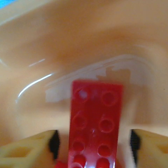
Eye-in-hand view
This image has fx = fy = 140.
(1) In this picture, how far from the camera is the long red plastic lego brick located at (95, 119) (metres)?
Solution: approximately 0.088 m
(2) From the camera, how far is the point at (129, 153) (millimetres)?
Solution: approximately 103 mm
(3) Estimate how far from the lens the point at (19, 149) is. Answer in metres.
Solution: approximately 0.072 m
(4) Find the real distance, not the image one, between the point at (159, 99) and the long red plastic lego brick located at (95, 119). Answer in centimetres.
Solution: approximately 4.9 cm
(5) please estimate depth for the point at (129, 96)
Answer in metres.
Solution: approximately 0.100 m
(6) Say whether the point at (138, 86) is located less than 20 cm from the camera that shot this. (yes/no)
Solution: yes
